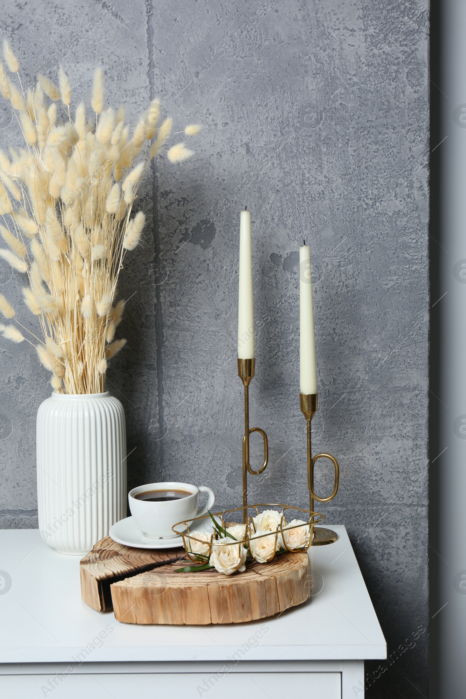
Prompt: What's the range from the camera to the white ceramic vase?
Response: Roughly 103.9cm

Prompt: Which is closer to the camera if you compare the spot at pixel (188, 336) and the white saucer?
Response: The white saucer

Prompt: Taking depth into account, what's the distance between the wooden tree slice near (212, 593) and the white taper candle near (246, 291)?
Response: Roughly 39.7cm

Prompt: Work out how far the wooden tree slice near (212, 593) is from the camera's viewpoint.
Response: Roughly 85.4cm

Prompt: Quick check: how far is the spot at pixel (204, 426) from the white ceramic vase near (80, 469)?
Response: Roughly 22.2cm

Prompt: Range to the spot at pixel (86, 356)?
Response: Roughly 105.5cm

Prompt: Estimate the true distance between the white saucer near (142, 541) and the gold candlestick holder near (246, 465).
Response: Roughly 19.6cm

Prompt: The spot at pixel (204, 426) is less than 300cm from camera, true? Return a boolean.
Response: True

